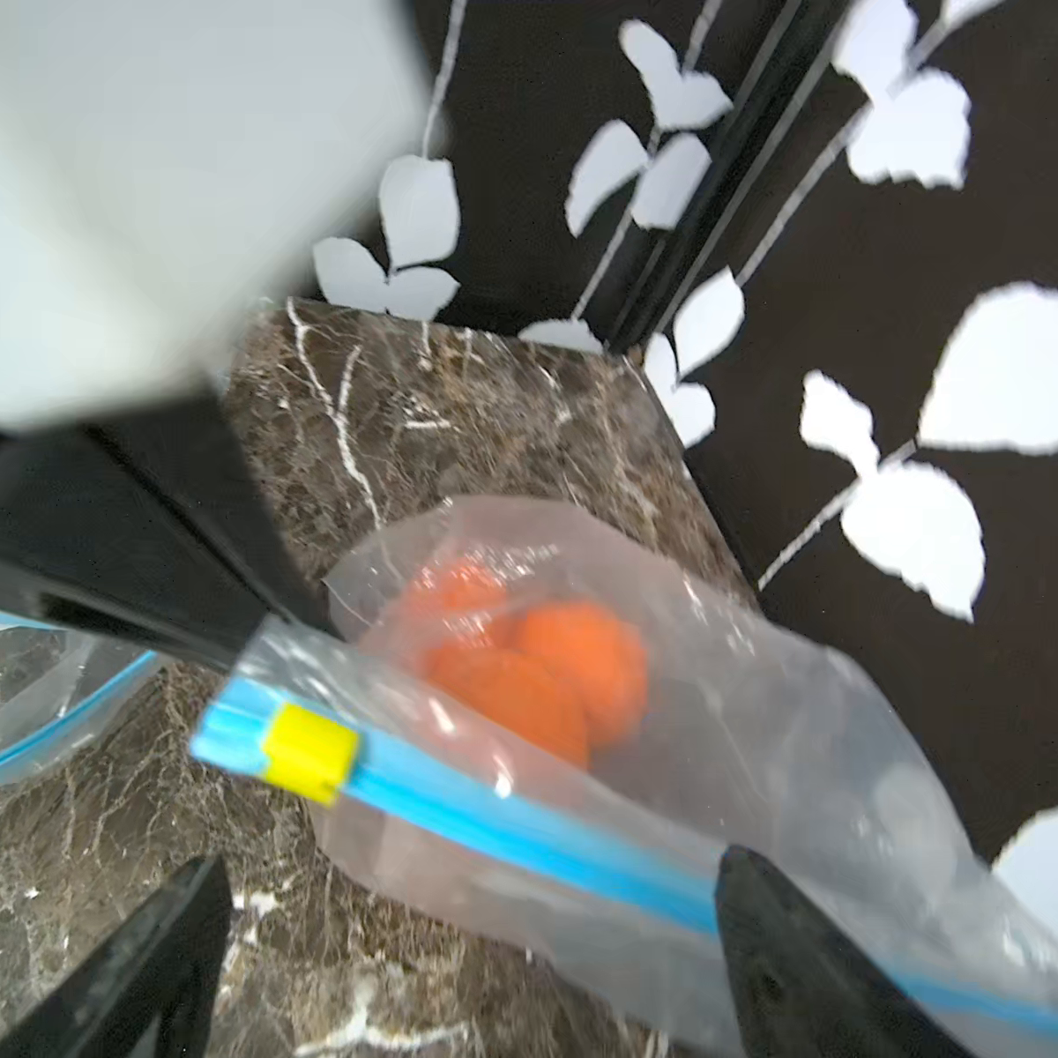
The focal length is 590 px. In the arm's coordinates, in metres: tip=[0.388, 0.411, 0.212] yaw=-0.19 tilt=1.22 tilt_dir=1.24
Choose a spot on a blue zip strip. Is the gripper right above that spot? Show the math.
Blue zip strip: pixel (397, 780)
Spot straight below the gripper: (293, 1014)
Error right in the image ≈ -0.013 m, after correcting for the viewing angle (in raw pixels, the point is right of the landing spot)
Error up in the image ≈ 0.013 m
Image right, in the arm's axes = (cos(yaw), sin(yaw)) = (cos(-0.19), sin(-0.19)) = (0.982, -0.189)
Image up, in the arm's axes = (-sin(yaw), cos(yaw)) = (0.189, 0.982)
Move = error right × image right + error up × image up = -0.013 × (0.982, -0.189) + 0.013 × (0.189, 0.982) = (-0.010, 0.015) m
New position = tip + move = (0.388, 0.411) + (-0.010, 0.015) = (0.378, 0.426) m
Distance to move = √((-0.010)² + 0.015²) = 0.018 m
Lined up (within 0.02 m)? 0.018 < 0.02, so yes
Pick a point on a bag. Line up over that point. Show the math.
Bag: pixel (462, 784)
Spot straight below the gripper: (293, 1014)
Error right in the image ≈ -0.001 m
Error up in the image ≈ 0.014 m
Image right, in the arm's axes = (cos(yaw), sin(yaw)) = (cos(-0.19), sin(-0.19)) = (0.982, -0.189)
Image up, in the arm's axes = (-sin(yaw), cos(yaw)) = (0.189, 0.982)
Move = error right × image right + error up × image up = -0.001 × (0.982, -0.189) + 0.014 × (0.189, 0.982) = (0.002, 0.014) m
New position = tip + move = (0.388, 0.411) + (0.002, 0.014) = (0.390, 0.425) m
Distance to move = √(0.002² + 0.014²) = 0.014 m
Lined up before moving (within 0.02 m)? 0.014 < 0.02, so yes
